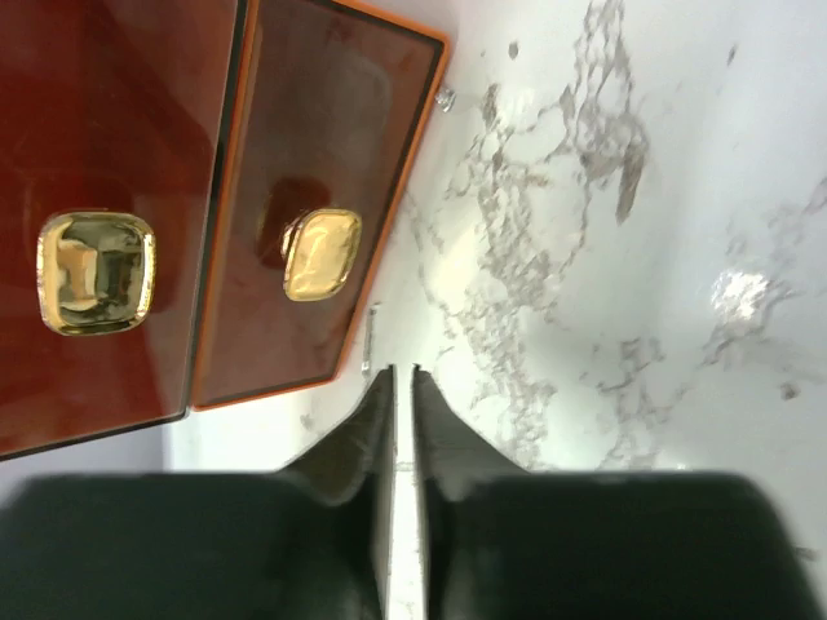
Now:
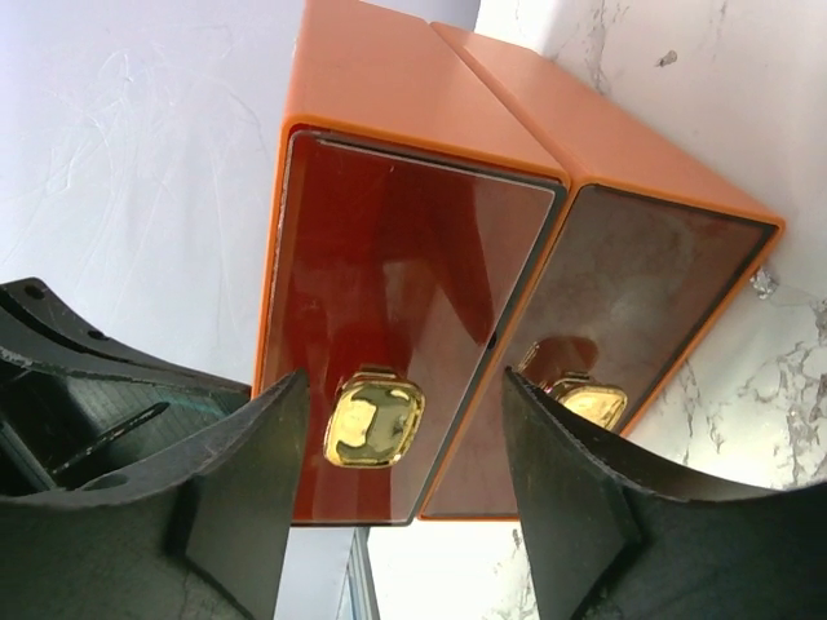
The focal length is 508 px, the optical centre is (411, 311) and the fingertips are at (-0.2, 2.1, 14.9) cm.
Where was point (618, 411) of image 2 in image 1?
[355, 236]
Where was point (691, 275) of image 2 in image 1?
[393, 111]
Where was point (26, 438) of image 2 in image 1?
out of view
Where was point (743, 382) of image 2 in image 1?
[446, 187]
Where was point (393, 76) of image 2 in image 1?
out of view
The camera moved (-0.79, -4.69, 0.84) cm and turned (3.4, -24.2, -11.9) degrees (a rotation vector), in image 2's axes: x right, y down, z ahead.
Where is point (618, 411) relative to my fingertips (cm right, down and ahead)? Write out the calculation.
Match in image 1: (355, 236)
Lens distortion: small
With the camera's turn undone = (355, 236) rotated by (-3.4, 24.2, 11.9) degrees = (588, 277)
Shift in y = 277 − 411 = -134 px
Pixels from centre = 277 − 311 = -34 px
Depth = (focal length × move down − pixels from centre × move ahead) / shift = (508 × (-4.69) − (-34) × 0.84) / (-134) = (-2382.52 − (-28.56)) / (-134) = -2353.96 / (-134) = 17.6 cm
Right of the camera = (x − centre x) × depth / focal length = (618 − 411) × 17.6 / 508 = 7.2 cm
Down from the camera = (y − centre y) × depth / focal length = (411 − 311) × 17.6 / 508 = 3.5 cm
Offset = (right, down, depth) − fingertips = (7.2, 3.5, 17.6) − (-0.2, 2.1, 14.9) = (7.4, 1.4, 2.7) cm
Between the fingers? no
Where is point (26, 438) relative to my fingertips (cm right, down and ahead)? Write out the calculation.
Match in image 1: out of view, so can't triangulate
Estimated depth ≈ 19.2 cm
Right of the camera ≈ -14.8 cm
Down from the camera ≈ 4.9 cm
Offset = (right, down, depth) − fingertips = (-14.8, 4.9, 19.2) − (-0.2, 2.1, 14.9) = (-14.6, 2.8, 4.3) cm
Between the fingers? no
